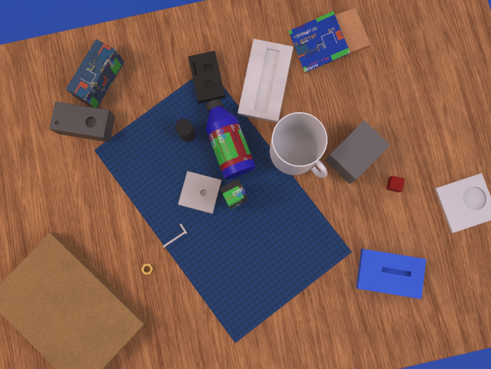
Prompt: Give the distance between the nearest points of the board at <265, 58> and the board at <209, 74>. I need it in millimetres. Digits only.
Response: 31

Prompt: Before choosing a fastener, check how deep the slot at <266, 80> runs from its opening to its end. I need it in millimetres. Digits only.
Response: 6

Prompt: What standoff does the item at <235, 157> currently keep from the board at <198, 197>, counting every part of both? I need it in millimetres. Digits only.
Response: 12

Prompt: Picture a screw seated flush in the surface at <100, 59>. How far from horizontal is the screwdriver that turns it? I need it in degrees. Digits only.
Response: 90

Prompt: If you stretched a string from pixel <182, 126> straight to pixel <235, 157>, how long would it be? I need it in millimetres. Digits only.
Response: 115

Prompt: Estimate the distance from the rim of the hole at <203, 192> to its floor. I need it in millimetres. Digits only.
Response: 7

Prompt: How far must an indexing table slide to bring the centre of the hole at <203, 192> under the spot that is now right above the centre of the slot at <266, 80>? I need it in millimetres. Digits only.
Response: 248

